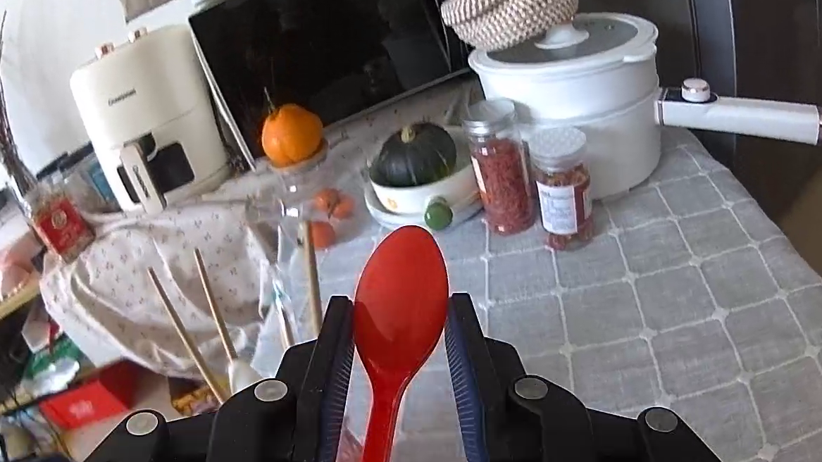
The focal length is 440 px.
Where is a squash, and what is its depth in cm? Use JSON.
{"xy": [420, 155], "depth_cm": 51.9}
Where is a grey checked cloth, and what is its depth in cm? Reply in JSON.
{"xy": [690, 307], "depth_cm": 31.4}
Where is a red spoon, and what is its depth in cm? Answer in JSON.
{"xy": [401, 288], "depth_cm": 11.6}
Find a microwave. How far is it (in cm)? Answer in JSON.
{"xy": [338, 31], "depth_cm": 58.3}
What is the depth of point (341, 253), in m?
0.559
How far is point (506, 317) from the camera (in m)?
0.388
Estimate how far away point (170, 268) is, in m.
0.621
